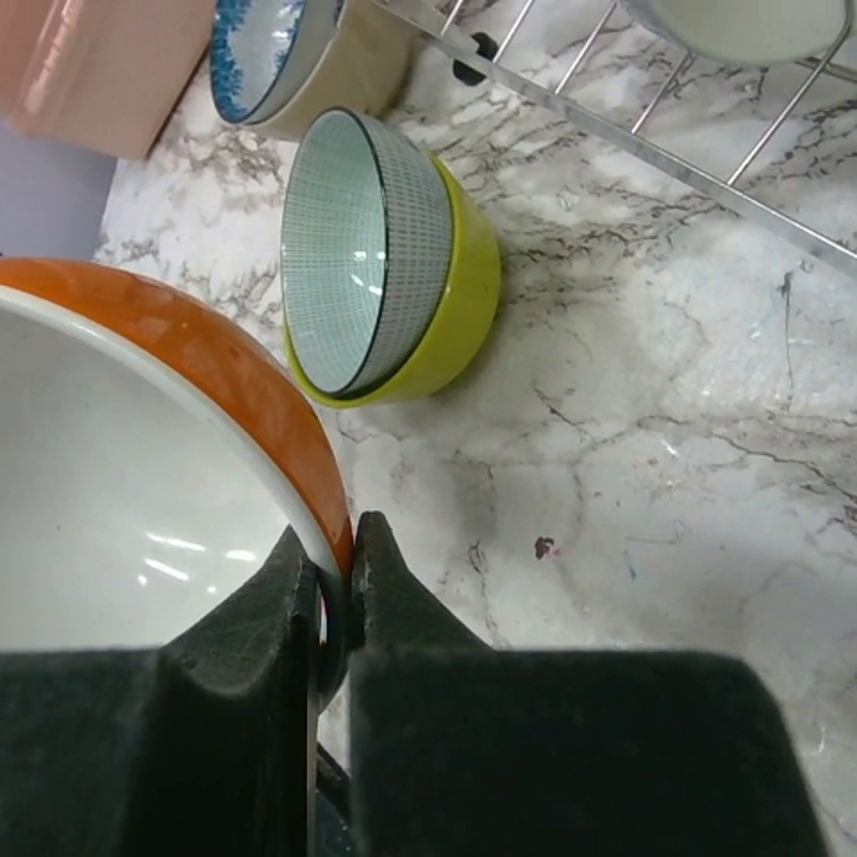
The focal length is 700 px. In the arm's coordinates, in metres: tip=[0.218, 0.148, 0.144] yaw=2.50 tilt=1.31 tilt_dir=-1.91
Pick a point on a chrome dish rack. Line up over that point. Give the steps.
Chrome dish rack: pixel (440, 27)
Going straight down, the gripper lands at: (660, 567)
Gap right in the picture ≈ -0.072 m
Gap up in the picture ≈ 0.282 m
Picture right, in the arm's axes = (cos(yaw), sin(yaw)) = (cos(2.50), sin(2.50)) = (-0.801, 0.598)
Picture up, in the arm's axes = (-sin(yaw), cos(yaw)) = (-0.598, -0.801)
Move = gap right * picture right + gap up * picture up = -0.072 * (-0.801, 0.598) + 0.282 * (-0.598, -0.801) = (-0.111, -0.269) m
New position = tip + move = (0.218, 0.148) + (-0.111, -0.269) = (0.107, -0.121) m
Length of the move = sqrt((-0.111)^2 + (-0.269)^2) = 0.291 m
Lined up already (within 0.02 m)? 0.291 >= 0.02, so no
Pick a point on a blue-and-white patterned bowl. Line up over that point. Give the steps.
Blue-and-white patterned bowl: pixel (270, 43)
Going straight down, the gripper lands at: (660, 567)
Gap right in the picture ≈ -0.161 m
Gap up in the picture ≈ 0.311 m
Picture right, in the arm's axes = (cos(yaw), sin(yaw)) = (cos(2.50), sin(2.50)) = (-0.801, 0.598)
Picture up, in the arm's axes = (-sin(yaw), cos(yaw)) = (-0.598, -0.801)
Move = gap right * picture right + gap up * picture up = -0.161 * (-0.801, 0.598) + 0.311 * (-0.598, -0.801) = (-0.057, -0.345) m
New position = tip + move = (0.218, 0.148) + (-0.057, -0.345) = (0.161, -0.197) m
Length of the move = sqrt((-0.057)^2 + (-0.345)^2) = 0.350 m
Lined up already (within 0.02 m)? 0.350 >= 0.02, so no
